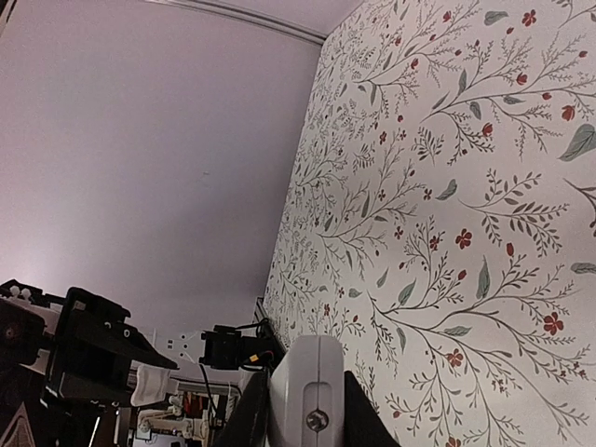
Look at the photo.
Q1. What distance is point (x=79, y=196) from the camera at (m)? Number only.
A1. 0.662

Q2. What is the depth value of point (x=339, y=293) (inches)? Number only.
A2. 16.6

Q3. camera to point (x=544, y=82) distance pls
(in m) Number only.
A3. 0.169

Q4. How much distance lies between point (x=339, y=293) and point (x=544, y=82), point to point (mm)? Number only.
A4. 345

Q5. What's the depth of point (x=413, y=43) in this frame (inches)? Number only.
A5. 13.5

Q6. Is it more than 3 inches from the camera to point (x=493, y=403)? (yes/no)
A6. yes

